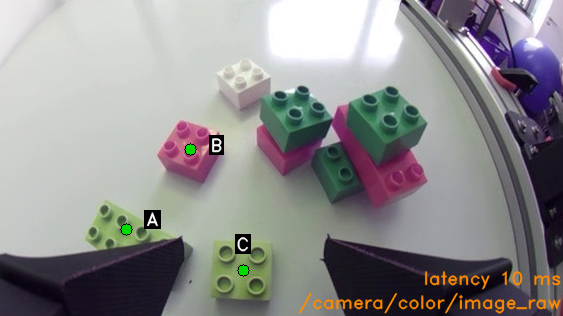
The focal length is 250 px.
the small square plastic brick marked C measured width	0.030 m
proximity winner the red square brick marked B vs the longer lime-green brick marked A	the longer lime-green brick
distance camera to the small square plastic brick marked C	0.120 m
